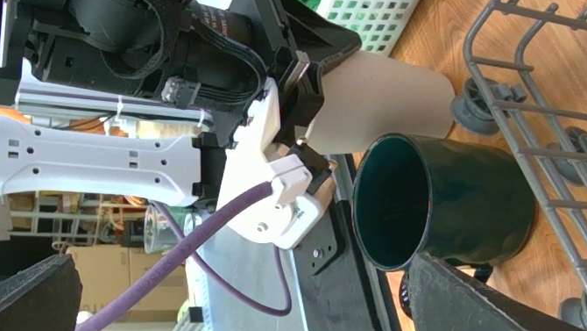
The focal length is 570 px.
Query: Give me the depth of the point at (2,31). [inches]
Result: 10.0 inches
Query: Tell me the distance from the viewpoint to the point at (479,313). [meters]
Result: 0.103 meters
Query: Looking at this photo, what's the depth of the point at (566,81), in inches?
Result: 14.2 inches
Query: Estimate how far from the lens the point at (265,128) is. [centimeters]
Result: 28.5 centimeters
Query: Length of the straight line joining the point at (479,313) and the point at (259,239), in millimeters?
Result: 197 millimeters
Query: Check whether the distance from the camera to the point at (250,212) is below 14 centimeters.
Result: no
